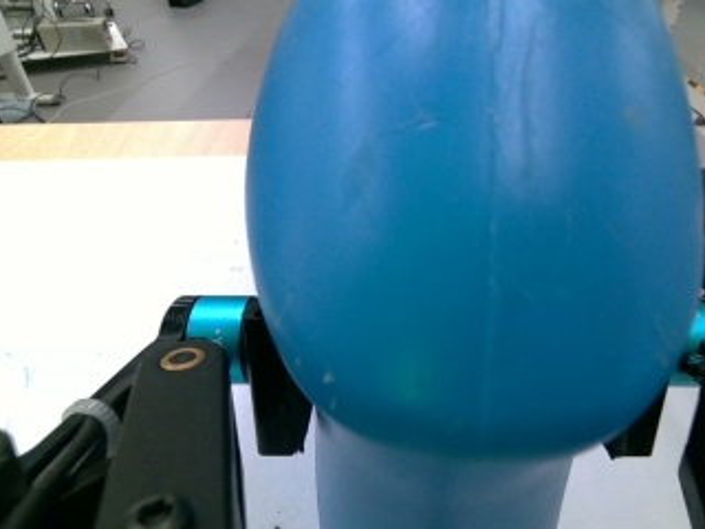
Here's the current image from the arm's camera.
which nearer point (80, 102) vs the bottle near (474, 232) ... bottle near (474, 232)
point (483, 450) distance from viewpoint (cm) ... 6.2
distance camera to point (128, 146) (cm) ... 45.0
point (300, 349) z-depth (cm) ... 6.7
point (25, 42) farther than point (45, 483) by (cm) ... 261.0
